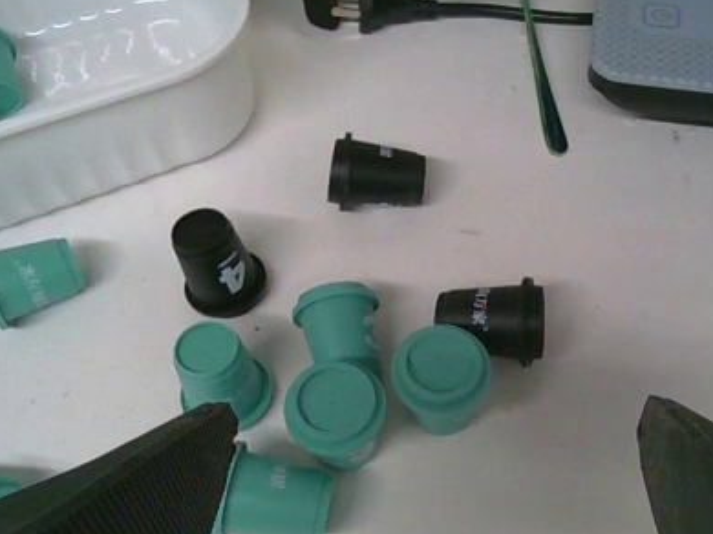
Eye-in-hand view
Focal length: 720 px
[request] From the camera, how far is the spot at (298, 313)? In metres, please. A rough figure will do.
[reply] roughly 0.30m
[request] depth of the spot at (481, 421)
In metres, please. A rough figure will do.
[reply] roughly 0.29m
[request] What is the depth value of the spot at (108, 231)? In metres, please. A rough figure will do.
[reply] roughly 0.36m
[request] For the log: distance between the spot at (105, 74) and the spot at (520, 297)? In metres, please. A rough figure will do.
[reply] roughly 0.28m
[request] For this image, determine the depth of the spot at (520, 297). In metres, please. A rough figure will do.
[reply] roughly 0.28m
